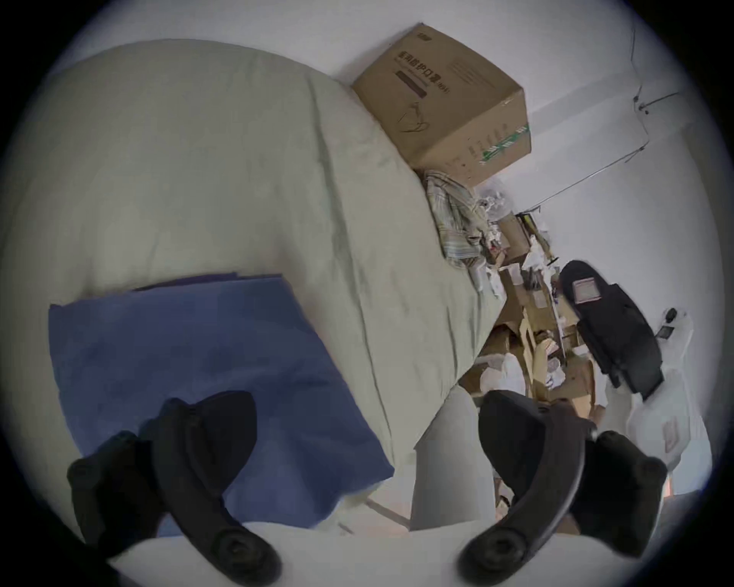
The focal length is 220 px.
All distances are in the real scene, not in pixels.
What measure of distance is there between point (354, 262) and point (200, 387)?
0.725ft

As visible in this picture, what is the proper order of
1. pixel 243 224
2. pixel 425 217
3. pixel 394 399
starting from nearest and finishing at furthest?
pixel 243 224 < pixel 394 399 < pixel 425 217

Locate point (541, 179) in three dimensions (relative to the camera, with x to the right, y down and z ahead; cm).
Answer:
(220.6, -145.9, 190.5)

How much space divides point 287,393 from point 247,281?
0.101 meters

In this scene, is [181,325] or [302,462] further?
[302,462]

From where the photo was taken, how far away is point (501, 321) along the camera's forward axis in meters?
1.087

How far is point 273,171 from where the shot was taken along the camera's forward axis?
0.240 metres

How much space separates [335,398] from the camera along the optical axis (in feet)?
0.612

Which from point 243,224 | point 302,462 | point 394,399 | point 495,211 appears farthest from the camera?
point 495,211

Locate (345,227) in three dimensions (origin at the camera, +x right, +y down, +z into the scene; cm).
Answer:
(-3.1, -9.3, 29.4)

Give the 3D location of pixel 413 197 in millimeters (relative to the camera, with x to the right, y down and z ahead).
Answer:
(121, -256, 527)

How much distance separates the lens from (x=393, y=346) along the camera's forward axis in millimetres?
274

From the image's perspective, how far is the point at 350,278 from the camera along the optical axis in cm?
26.5

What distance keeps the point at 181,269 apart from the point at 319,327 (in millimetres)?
140

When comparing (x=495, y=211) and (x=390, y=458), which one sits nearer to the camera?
(x=390, y=458)

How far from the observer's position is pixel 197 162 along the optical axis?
0.545 feet

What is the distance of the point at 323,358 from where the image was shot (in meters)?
0.194

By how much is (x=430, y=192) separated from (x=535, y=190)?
260.1 cm

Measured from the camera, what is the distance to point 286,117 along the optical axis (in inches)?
11.83

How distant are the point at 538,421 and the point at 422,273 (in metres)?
0.366

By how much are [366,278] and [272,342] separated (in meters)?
0.153

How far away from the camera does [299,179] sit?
268mm

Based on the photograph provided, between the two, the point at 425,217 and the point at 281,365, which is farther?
the point at 425,217
